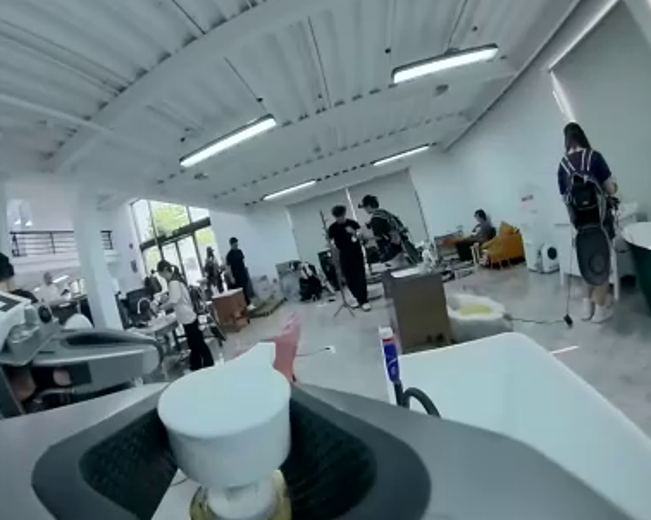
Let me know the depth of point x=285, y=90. Approximately 2417 millimetres.
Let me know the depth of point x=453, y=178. Approximately 5573 millimetres.
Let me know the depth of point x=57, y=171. Approximately 1570 millimetres.
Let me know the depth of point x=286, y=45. Approximately 1782 millimetres.
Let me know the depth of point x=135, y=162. Approximately 2526 millimetres.
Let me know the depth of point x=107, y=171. Approximately 2372 millimetres.
